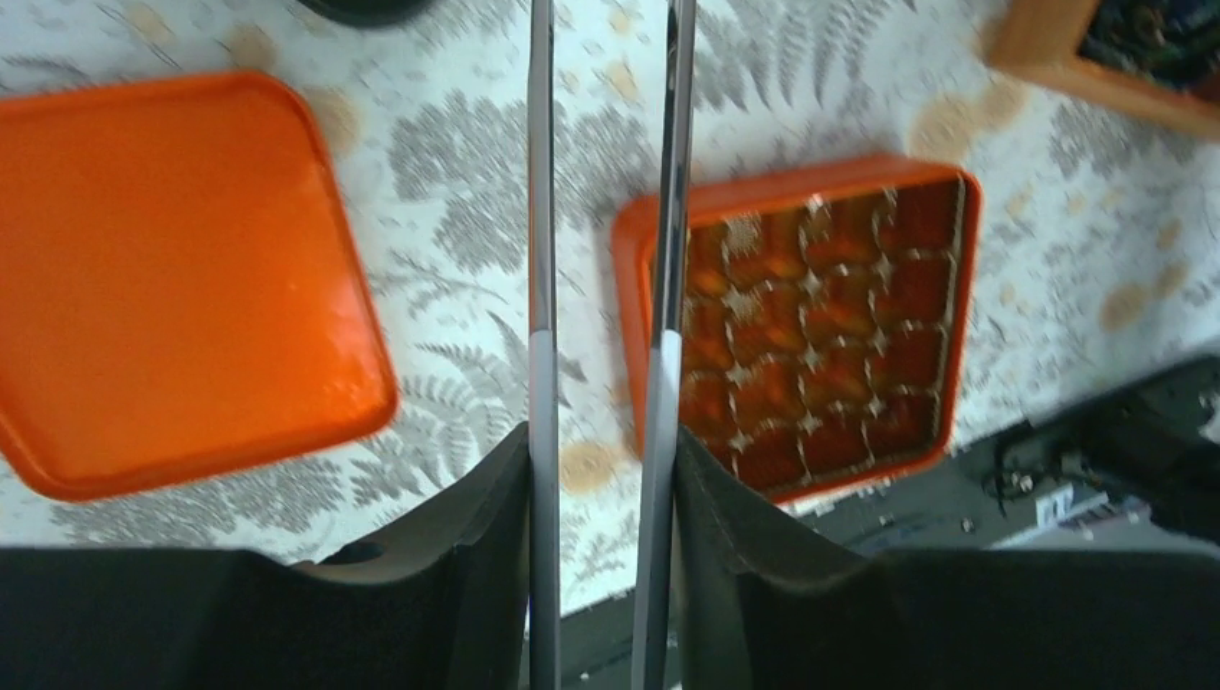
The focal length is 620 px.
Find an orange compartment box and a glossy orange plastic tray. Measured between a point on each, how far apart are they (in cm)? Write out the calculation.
Orange compartment box: at (827, 245), depth ≈ 32.6 cm
Glossy orange plastic tray: at (196, 362), depth ≈ 31.1 cm
Gap in the image plane ≈ 33.1 cm
Depth gap = 32.6 − 31.1 = 1.5 cm
Straight-line distance = √(gap in the image plane² + depth gap²) = √(33.1² + 1.5²) = 33.1 cm
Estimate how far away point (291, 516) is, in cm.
36.2
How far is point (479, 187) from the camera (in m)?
0.312
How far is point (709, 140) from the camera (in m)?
0.329
